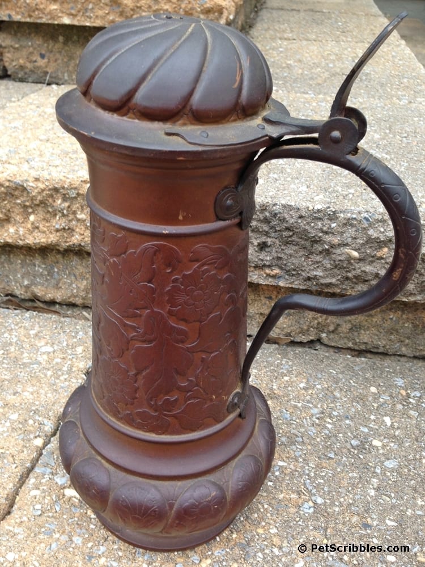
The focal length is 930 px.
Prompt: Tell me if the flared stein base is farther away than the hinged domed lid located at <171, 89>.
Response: Yes.

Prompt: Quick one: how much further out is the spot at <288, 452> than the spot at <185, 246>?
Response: 18.5 cm.

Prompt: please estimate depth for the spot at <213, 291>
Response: 60.2 cm.

